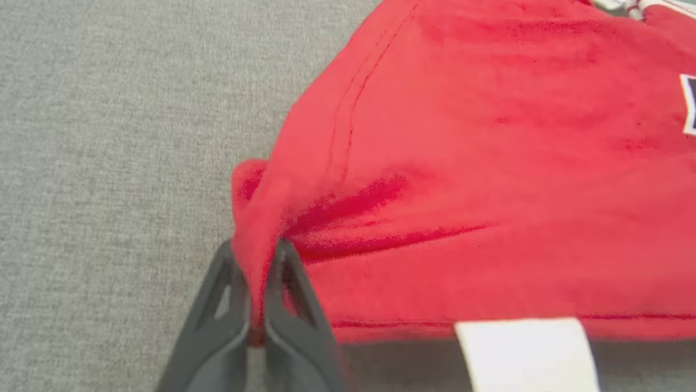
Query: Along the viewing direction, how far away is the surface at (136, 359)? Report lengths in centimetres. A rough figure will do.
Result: Around 12 cm
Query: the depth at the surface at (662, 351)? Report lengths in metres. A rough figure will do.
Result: Around 0.17 m
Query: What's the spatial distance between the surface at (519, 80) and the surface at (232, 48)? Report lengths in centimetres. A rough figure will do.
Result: Around 12 cm
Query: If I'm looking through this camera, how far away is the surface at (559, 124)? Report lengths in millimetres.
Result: Around 215 mm
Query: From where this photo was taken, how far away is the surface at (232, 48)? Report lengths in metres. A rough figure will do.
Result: Around 0.23 m
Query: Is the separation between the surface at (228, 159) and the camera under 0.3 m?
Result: Yes
